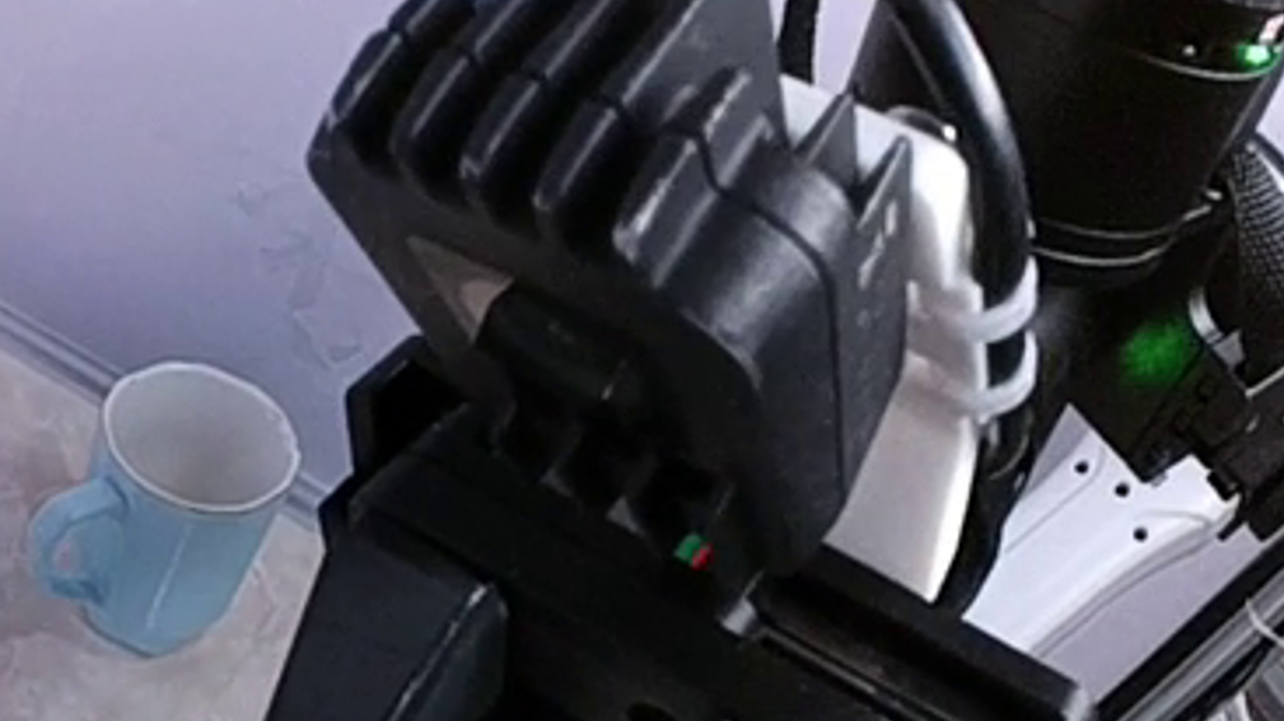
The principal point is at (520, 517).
Operator: Give me the signed offset of the blue mug from the camera along each of the axes x right, y up, z backward, in cm.
Robot: (-14.3, -0.9, -46.8)
